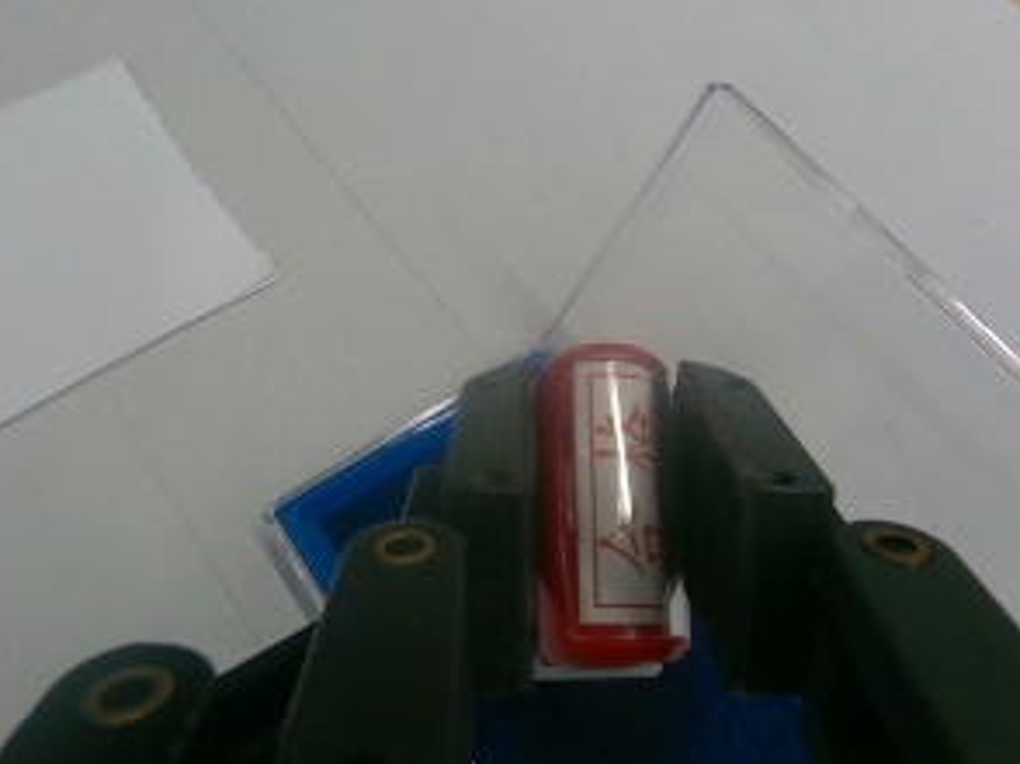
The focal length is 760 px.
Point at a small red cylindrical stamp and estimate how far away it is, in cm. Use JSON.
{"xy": [601, 401], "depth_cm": 9.6}
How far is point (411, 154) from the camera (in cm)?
25.4
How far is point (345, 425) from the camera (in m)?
0.208
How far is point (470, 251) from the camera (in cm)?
23.9
